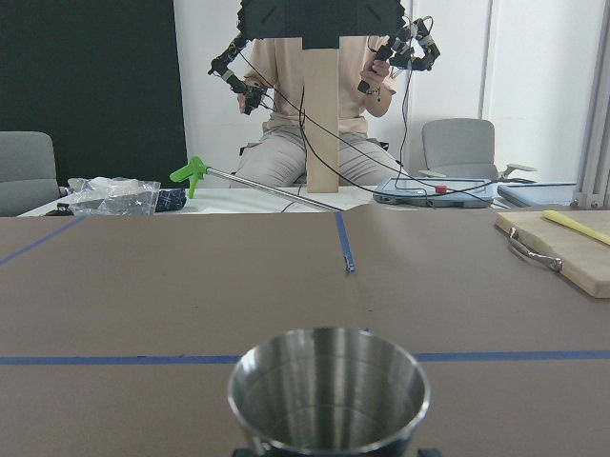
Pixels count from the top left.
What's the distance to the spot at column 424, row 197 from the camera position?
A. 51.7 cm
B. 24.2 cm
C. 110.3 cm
C. 110.3 cm
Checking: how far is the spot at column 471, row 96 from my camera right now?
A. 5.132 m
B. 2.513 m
B. 2.513 m
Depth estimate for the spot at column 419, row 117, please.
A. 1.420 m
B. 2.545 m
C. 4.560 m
B. 2.545 m
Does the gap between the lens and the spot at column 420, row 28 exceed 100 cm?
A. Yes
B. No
A. Yes
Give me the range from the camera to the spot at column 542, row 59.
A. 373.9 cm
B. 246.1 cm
B. 246.1 cm
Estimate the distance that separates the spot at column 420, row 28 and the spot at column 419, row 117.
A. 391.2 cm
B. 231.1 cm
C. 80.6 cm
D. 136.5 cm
D. 136.5 cm
